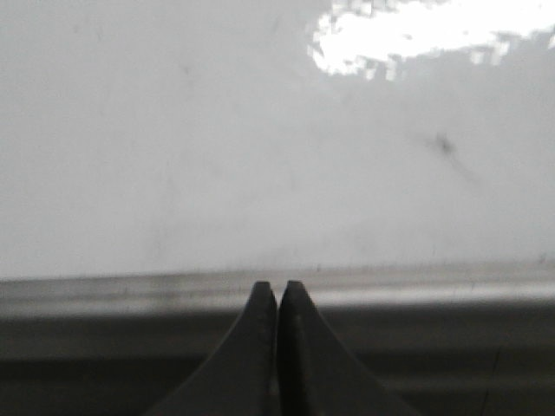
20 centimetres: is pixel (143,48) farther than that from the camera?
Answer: Yep
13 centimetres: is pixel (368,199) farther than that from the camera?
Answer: Yep
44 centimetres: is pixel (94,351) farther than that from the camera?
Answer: Nope
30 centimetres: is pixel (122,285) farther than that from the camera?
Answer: Nope
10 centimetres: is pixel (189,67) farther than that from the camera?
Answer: Yep
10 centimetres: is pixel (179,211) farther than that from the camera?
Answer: Yep
